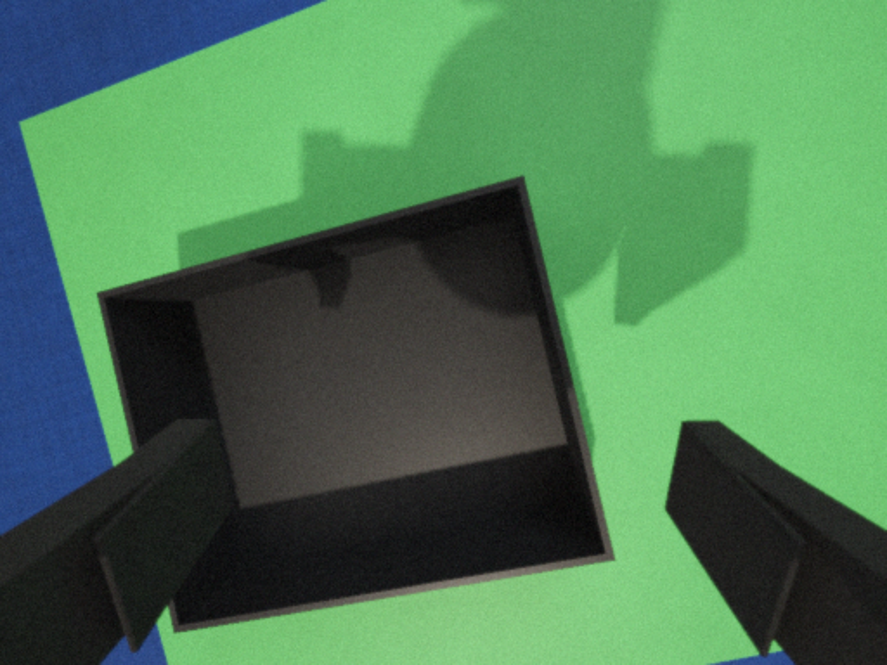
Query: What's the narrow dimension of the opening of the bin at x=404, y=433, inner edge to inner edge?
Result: 0.111 m.
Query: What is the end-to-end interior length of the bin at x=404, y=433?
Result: 0.139 m.
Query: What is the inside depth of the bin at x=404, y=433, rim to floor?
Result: 0.038 m.
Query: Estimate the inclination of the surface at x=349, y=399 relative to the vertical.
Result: 90 degrees.
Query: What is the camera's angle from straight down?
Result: 7 degrees.
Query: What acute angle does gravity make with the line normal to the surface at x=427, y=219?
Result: 90 degrees.
